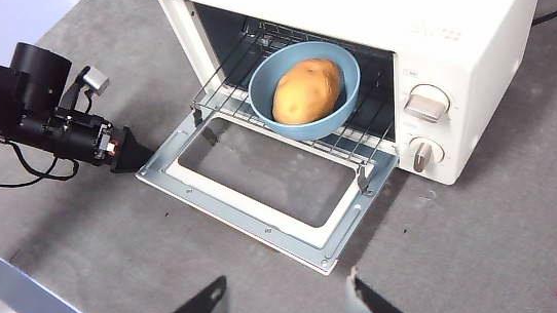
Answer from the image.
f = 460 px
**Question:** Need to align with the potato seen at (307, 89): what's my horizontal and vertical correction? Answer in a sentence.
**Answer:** Translate 21 mm to the right and 5 mm up.

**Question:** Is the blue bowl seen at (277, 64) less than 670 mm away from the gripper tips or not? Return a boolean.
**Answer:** True

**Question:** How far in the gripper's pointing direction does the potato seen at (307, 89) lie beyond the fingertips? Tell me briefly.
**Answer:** 368 mm more.

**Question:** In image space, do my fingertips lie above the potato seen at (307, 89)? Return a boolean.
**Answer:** False.

